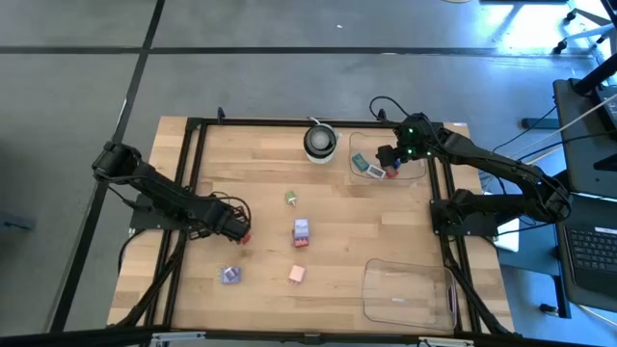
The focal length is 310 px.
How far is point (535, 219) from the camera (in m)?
0.717
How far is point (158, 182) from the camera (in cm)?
70.4
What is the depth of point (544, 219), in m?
0.688
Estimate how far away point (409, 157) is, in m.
0.903
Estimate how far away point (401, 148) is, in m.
0.914
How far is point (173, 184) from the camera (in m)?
0.725
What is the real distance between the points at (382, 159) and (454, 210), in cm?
27.0
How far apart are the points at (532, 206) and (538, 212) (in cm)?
1.8
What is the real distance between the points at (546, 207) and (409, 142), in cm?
35.8
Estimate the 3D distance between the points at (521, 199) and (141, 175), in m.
0.896
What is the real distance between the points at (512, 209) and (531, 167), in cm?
13.9
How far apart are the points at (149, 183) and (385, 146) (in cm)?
62.2
